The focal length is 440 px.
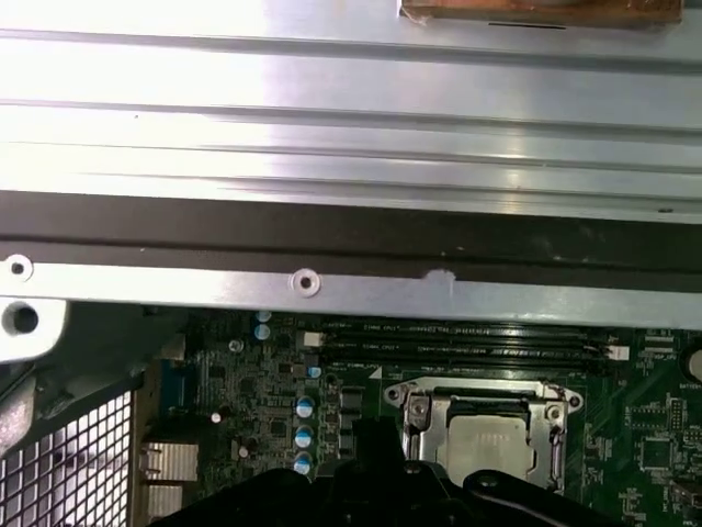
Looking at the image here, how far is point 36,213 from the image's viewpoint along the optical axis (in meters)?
0.073

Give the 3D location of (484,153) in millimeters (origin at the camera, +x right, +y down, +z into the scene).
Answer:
(79, -67, 254)

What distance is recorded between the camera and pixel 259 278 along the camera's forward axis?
0.245ft

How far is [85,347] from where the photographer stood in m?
0.109

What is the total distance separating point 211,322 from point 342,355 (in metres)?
0.069

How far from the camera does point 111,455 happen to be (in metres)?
0.170

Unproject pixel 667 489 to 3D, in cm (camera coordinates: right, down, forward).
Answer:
(16.6, 11.5, 22.4)

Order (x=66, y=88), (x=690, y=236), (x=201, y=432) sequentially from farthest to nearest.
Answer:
(x=66, y=88) > (x=201, y=432) > (x=690, y=236)

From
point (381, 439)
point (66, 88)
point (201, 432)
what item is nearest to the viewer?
point (381, 439)

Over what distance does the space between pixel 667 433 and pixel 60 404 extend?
270 mm

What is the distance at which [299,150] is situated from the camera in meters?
0.252

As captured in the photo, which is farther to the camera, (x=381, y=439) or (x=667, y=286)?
(x=381, y=439)

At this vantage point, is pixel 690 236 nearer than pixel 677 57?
Yes

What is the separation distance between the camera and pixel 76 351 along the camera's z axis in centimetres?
10.5

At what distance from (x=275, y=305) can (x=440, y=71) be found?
22.1cm

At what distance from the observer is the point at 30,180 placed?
24.5 centimetres

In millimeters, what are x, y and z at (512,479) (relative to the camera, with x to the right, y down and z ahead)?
(41, 52, 107)

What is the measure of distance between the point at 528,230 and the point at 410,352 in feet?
0.513

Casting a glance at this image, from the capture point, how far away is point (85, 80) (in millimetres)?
245

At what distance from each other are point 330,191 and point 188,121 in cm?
9.0

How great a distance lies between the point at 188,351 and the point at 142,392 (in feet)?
0.084

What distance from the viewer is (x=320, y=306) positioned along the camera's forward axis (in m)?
0.075

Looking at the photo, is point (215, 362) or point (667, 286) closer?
point (667, 286)
